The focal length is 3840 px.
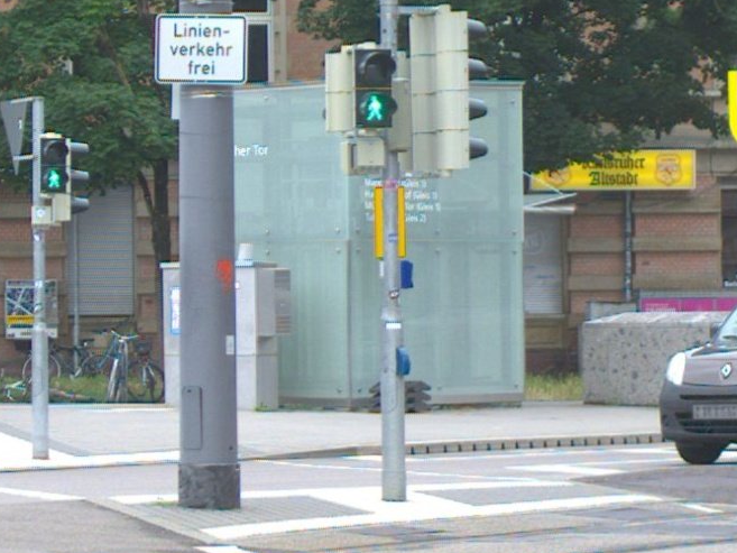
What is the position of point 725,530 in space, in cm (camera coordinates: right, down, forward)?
(219, 155, 2377)

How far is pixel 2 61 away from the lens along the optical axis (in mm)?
61259

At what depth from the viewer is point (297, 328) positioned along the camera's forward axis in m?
47.6

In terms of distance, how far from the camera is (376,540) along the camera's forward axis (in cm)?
2270

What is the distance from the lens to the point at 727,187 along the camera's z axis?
2732 inches

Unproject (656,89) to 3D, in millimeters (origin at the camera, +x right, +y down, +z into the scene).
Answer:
(4544, -2950, 61160)

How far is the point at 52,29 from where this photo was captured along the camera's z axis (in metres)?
60.8

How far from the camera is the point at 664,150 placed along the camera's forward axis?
226 feet

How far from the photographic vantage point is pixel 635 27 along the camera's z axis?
62.8 m

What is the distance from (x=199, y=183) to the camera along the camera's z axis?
6092 cm

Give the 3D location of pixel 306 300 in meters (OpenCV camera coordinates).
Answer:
(-0.76, 0.29, 47.50)

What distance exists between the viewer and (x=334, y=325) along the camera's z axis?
159ft

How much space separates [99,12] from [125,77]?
1760 millimetres
